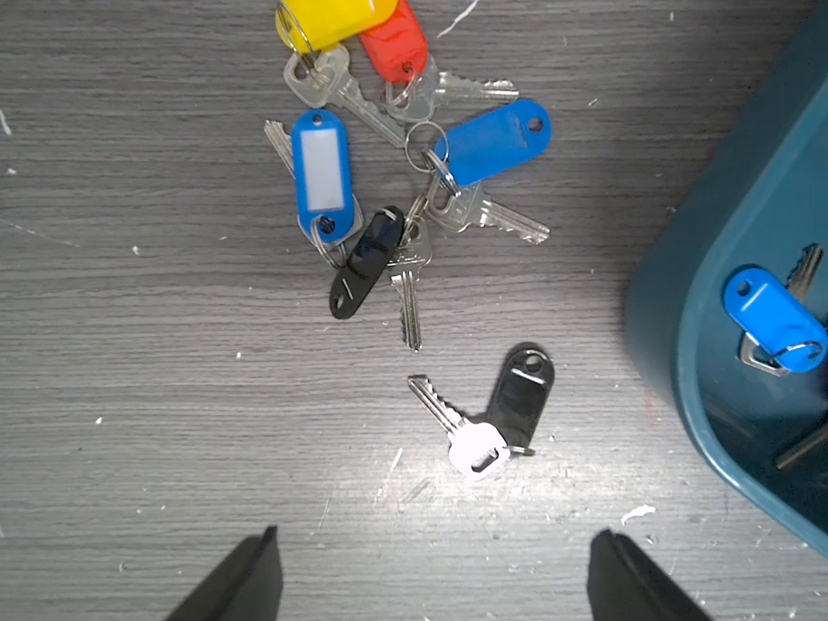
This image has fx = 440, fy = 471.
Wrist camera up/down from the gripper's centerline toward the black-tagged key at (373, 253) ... up
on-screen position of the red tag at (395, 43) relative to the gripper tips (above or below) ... above
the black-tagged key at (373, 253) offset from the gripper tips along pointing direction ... 0.101 metres
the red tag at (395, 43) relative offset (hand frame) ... left: 0.011 metres, up: 0.099 metres, forward: 0.132 metres
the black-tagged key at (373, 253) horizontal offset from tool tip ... left: 0.020 metres
